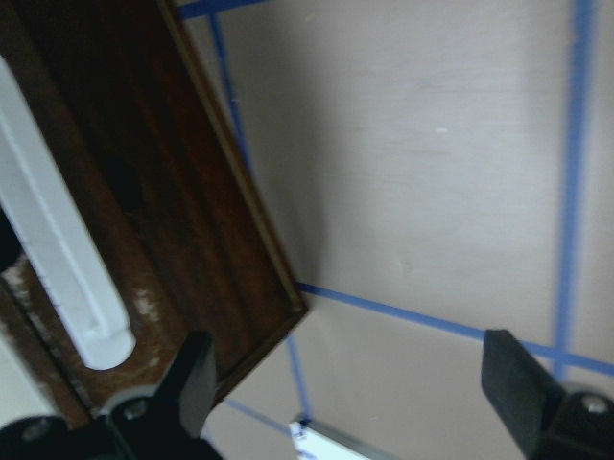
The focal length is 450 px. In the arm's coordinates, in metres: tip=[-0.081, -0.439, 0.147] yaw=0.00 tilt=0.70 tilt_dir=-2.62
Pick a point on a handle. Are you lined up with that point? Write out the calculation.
Handle: at (57, 260)
Where the gripper would land if it went straight down: (494, 183)
Gap right in the picture ~ -0.169 m
Gap up in the picture ~ -0.020 m
Picture right, in the arm's axes = (cos(yaw), sin(yaw)) = (cos(0.00), sin(0.00)) = (1.000, 0.000)
Picture up, in the arm's axes = (-sin(yaw), cos(yaw)) = (0.000, 1.000)
Move = gap right * picture right + gap up * picture up = -0.169 * (1.000, 0.000) + (-0.020) * (0.000, 1.000) = (-0.169, -0.020) m
New position = tip + move = (-0.081, -0.439) + (-0.169, -0.020) = (-0.250, -0.459) m
Length of the move = sqrt((-0.169)**2 + (-0.020)**2) = 0.170 m
Lined up (within 0.02 m)? 0.170 >= 0.02, so no
